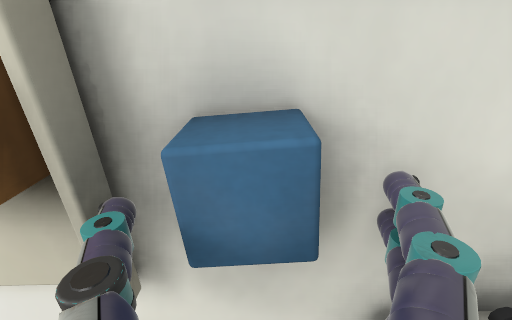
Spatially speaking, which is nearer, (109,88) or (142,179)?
(109,88)

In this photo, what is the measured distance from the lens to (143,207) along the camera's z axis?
0.528 feet

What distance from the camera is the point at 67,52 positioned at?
0.123 metres

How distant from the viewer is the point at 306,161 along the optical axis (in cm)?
9.2

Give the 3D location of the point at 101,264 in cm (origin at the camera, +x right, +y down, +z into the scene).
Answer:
(-4.6, 3.1, 7.5)

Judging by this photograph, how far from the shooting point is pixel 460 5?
0.114 metres

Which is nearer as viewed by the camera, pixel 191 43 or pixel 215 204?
pixel 215 204

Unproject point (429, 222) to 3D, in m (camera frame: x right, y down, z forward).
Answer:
(0.052, 0.019, 0.075)

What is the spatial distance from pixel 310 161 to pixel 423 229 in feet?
0.130

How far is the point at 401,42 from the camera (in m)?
0.120

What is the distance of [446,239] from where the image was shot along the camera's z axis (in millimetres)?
68

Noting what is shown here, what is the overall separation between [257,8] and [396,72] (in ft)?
0.247

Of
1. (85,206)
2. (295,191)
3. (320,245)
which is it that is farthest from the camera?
(320,245)

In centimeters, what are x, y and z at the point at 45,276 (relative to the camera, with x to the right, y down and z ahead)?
(-14.5, 8.0, 17.2)

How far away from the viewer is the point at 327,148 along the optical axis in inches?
5.63

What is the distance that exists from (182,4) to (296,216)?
107 mm

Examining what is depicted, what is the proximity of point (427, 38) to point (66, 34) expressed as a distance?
17.3 cm

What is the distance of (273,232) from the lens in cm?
10.5

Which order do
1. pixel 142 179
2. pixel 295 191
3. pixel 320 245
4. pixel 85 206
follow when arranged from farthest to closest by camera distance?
1. pixel 320 245
2. pixel 142 179
3. pixel 85 206
4. pixel 295 191

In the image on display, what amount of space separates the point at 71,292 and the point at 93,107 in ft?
0.329

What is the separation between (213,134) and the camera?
10.2 cm

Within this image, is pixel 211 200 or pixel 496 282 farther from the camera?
pixel 496 282

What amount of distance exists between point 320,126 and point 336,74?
0.028 meters
